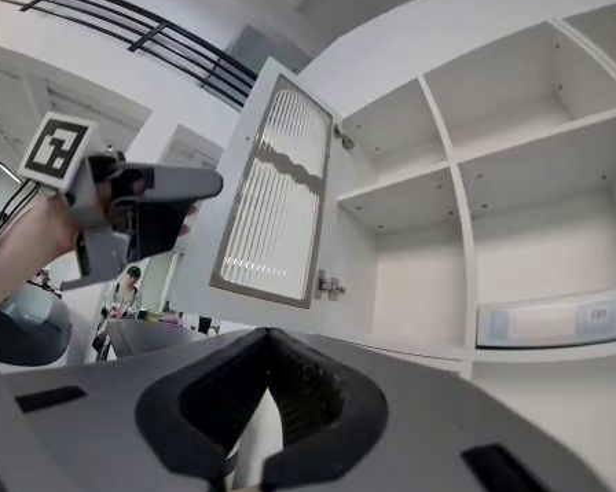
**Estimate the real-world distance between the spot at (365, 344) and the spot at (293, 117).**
~0.510 m

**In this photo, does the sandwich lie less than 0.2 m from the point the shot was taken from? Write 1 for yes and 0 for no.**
I can't find the sandwich in this picture.

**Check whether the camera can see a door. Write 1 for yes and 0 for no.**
1

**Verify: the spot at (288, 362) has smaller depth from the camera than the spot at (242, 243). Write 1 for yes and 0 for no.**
1

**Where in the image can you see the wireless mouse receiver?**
I can't find the wireless mouse receiver in this picture.

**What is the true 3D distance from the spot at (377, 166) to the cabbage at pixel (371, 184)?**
I don't see a cabbage.

